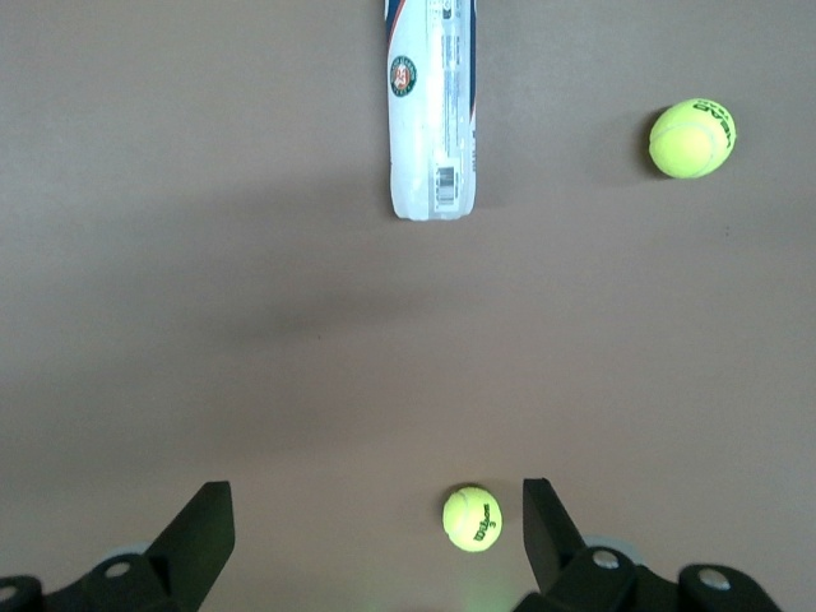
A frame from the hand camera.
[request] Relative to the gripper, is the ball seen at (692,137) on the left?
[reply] No.
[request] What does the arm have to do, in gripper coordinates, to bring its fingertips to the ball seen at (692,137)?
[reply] 251 mm to the right, 174 mm up, 269 mm forward.
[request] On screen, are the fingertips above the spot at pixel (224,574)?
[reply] Yes.
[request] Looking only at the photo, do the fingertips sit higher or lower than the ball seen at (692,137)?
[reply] Lower.
